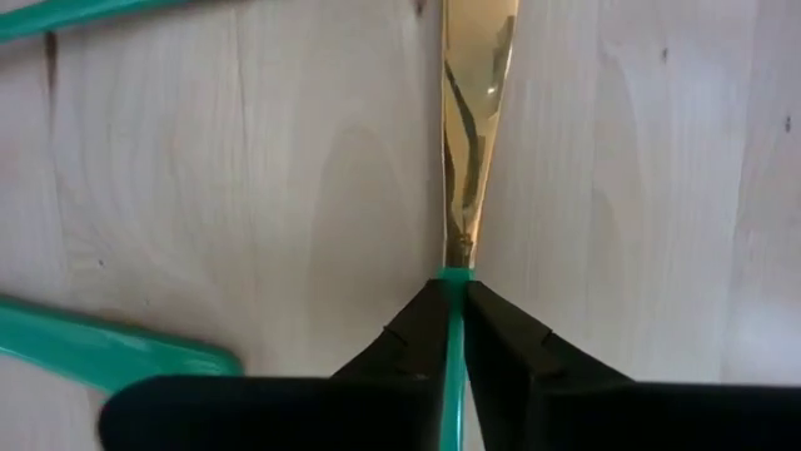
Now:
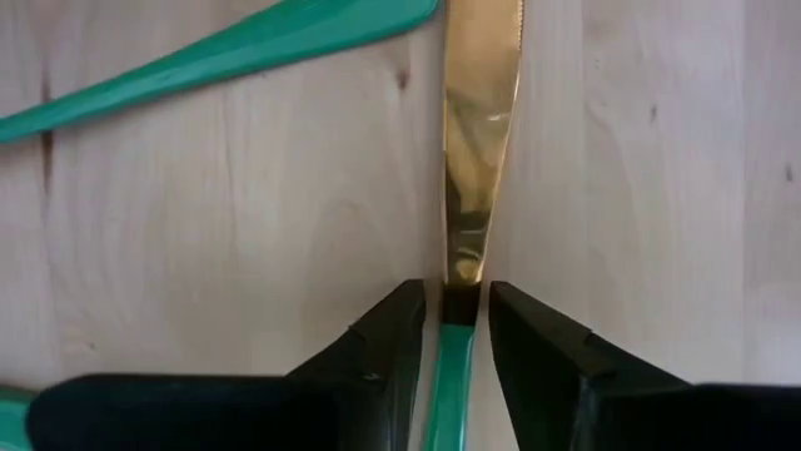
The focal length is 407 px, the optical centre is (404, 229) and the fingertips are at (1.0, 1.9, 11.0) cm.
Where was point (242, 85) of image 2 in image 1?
[256, 2]
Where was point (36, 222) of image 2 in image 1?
[42, 131]
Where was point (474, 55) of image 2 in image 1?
out of view
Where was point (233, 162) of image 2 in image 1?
[246, 80]
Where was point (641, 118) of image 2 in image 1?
[652, 59]
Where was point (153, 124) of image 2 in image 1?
[163, 36]
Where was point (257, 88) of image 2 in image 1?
[272, 6]
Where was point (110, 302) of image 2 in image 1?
[118, 219]
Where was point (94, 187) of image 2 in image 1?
[100, 98]
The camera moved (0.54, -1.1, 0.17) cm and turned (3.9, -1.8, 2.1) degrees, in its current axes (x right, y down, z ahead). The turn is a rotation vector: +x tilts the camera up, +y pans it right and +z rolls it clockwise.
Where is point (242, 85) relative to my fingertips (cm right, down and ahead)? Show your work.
Same point in image 1: (256, 2)
Lens distortion: small
Corrected for the turn = (256, 2) rotated by (-3.9, 1.8, -2.1) degrees = (268, 44)
Parallax in y = 44 - 85 = -41 px
Pixels from centre = 44 - 229 = -185 px
Depth = (focal length * move down - pixels from centre * move ahead) / parallax = (407 * (-1.1) - (-185) * 0.17) / (-41) = (-447.7 - (-31.45)) / (-41) = -416.25 / (-41) = 10.2 cm
Right of the camera = (x - centre x) * depth / focal length = (242 - 404) * 10.2 / 407 = -4.1 cm
Down from the camera = (y - centre y) * depth / focal length = (85 - 229) * 10.2 / 407 = -3.6 cm
From the fingertips = (right, down, depth) - fingertips = (-4.1, -3.6, 10.2) - (1.0, 1.9, 11.0) = (-5.1, -5.5, -0.8) cm
Between the fingers? no
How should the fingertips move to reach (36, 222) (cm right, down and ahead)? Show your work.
Same point in image 1: (42, 131)
Lens distortion: small
Corrected for the turn = (42, 131) rotated by (-3.9, 1.8, -2.1) degrees = (66, 175)
Parallax in y = 175 - 222 = -47 px
Pixels from centre = 175 - 229 = -54 px
Depth = (focal length * move down - pixels from centre * move ahead) / parallax = (407 * (-1.1) - (-54) * 0.17) / (-47) = (-447.7 - (-9.18)) / (-47) = -438.52 / (-47) = 9.3 cm
Right of the camera ~ -8.6 cm
Down from the camera ~ -0.2 cm
From the fingertips = (right, down, depth) - fingertips = (-8.6, -0.2, 9.3) - (1.0, 1.9, 11.0) = (-9.6, -2.1, -1.7) cm
Between the fingers? no
